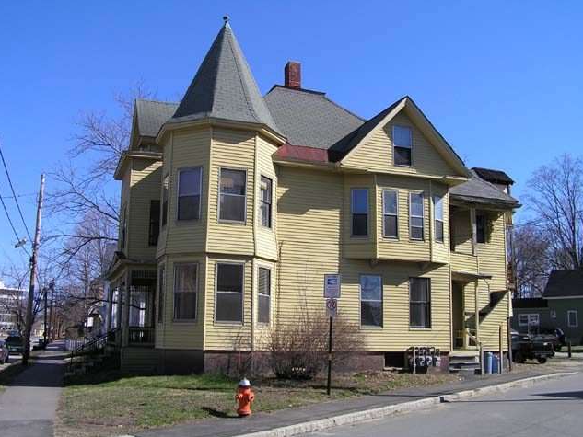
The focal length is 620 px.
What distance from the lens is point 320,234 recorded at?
20.8m

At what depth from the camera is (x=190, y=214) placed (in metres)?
18.4

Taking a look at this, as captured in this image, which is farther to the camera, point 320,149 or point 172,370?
point 320,149

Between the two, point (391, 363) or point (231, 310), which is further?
point (391, 363)

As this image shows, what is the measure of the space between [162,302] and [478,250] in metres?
13.2

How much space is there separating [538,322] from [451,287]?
37999mm

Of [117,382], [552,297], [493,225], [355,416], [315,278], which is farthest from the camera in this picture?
[552,297]

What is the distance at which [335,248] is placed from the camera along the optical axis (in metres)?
21.0

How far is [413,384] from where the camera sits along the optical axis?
18097 millimetres

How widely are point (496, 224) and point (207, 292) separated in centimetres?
1378

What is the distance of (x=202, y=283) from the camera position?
17.7m

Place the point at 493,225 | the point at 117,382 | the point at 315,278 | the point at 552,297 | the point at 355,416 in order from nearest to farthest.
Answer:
the point at 355,416 < the point at 117,382 < the point at 315,278 < the point at 493,225 < the point at 552,297

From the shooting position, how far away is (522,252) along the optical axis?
71.6 metres

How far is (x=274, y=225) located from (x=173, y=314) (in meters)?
4.25

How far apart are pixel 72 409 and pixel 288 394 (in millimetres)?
4958

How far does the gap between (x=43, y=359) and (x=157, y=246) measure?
20.0 m

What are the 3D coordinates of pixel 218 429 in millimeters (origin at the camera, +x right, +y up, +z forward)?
(-1244, -3605, 10523)

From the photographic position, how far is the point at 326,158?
21.1m

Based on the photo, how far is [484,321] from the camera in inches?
947

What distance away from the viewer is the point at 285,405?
1327 cm

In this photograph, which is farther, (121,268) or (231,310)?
(121,268)

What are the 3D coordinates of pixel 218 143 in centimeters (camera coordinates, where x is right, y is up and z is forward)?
(-218, 223, 1842)

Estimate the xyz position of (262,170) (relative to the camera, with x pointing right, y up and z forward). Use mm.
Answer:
(-916, 1488, 19124)
